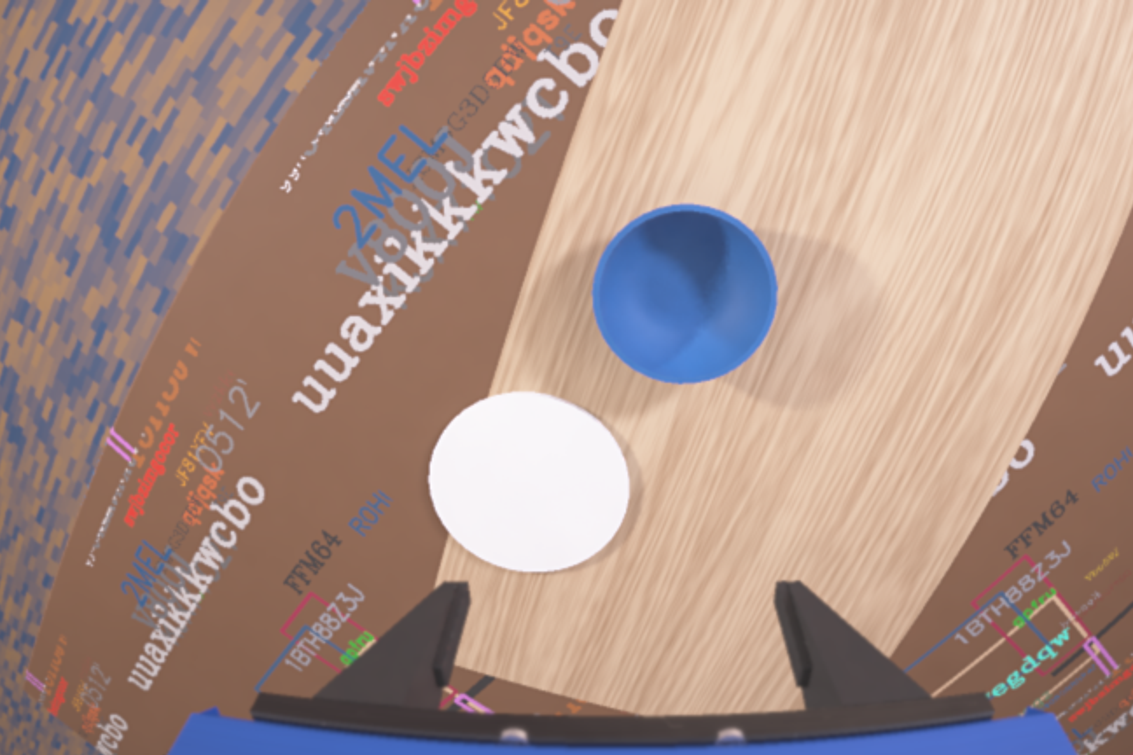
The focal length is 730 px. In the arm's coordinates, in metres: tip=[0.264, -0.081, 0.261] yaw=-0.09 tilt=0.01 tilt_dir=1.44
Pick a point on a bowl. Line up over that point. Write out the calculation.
Bowl: at (684, 294)
Where the gripper would land: (621, 351)
Gap right in the image ≈ 0.028 m
Gap up in the image ≈ 0.020 m
Image right, in the arm's axes = (cos(yaw), sin(yaw)) = (cos(-0.09), sin(-0.09)) = (0.996, -0.090)
Image up, in the arm's axes = (-sin(yaw), cos(yaw)) = (0.090, 0.996)
Move = gap right × image right + gap up × image up = 0.028 × (0.996, -0.090) + 0.020 × (0.090, 0.996) = (0.030, 0.017) m
Goal = tip + move = (0.264, -0.081) + (0.030, 0.017) = (0.294, -0.064) m
Distance to move = √(0.030² + 0.017²) = 0.034 m
Lined up before moving (within 0.02 m)? 0.034 ≥ 0.02, so no
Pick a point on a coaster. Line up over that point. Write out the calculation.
Coaster: at (528, 481)
Where the gripper would land: (621, 351)
Gap right in the image ≈ -0.048 m
Gap up in the image ≈ -0.078 m
Image right, in the arm's axes = (cos(yaw), sin(yaw)) = (cos(-0.09), sin(-0.09)) = (0.996, -0.090)
Image up, in the arm's axes = (-sin(yaw), cos(yaw)) = (0.090, 0.996)
Move = gap right × image right + gap up × image up = -0.048 × (0.996, -0.090) + (-0.078) × (0.090, 0.996) = (-0.055, -0.073) m
Goal = tip + move = (0.264, -0.081) + (-0.055, -0.073) = (0.209, -0.154) m
Distance to move = √((-0.055)² + (-0.073)²) = 0.091 m
Lined up before moving (within 0.02 m)? 0.091 ≥ 0.02, so no
